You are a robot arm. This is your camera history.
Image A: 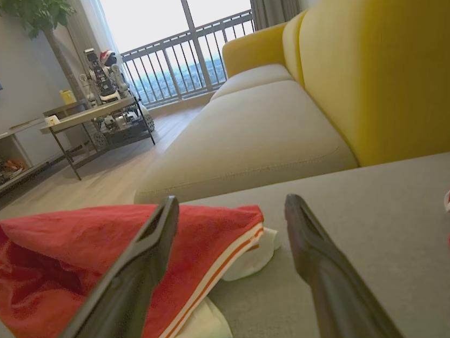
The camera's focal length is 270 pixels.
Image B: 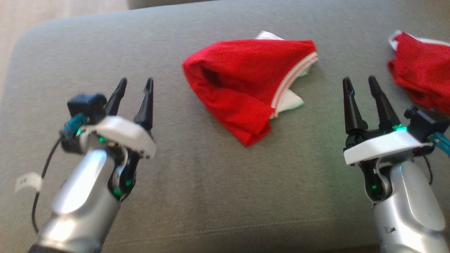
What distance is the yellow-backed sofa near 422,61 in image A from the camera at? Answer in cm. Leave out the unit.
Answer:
44
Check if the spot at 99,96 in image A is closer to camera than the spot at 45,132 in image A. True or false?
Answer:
False
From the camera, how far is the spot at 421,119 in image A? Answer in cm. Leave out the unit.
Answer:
48
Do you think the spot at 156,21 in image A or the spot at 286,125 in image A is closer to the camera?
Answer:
spot at 286,125 in image A
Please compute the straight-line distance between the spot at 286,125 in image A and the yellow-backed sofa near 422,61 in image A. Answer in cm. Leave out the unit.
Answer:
37
